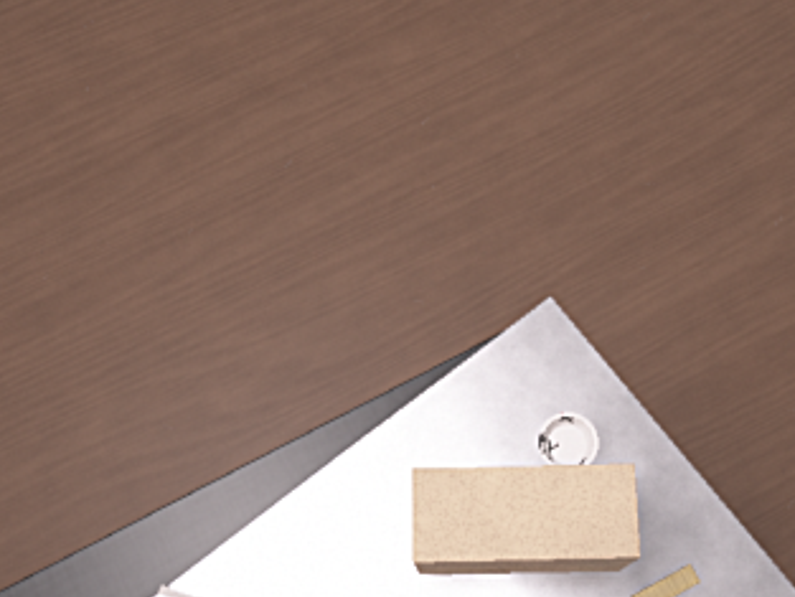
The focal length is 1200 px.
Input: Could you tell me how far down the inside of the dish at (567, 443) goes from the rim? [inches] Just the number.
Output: 0.4
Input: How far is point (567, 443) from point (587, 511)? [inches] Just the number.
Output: 5.6
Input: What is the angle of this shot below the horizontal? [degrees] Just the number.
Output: 73
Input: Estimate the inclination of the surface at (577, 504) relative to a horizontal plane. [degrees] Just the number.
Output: 0
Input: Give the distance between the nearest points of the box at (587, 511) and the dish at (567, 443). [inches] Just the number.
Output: 0.5
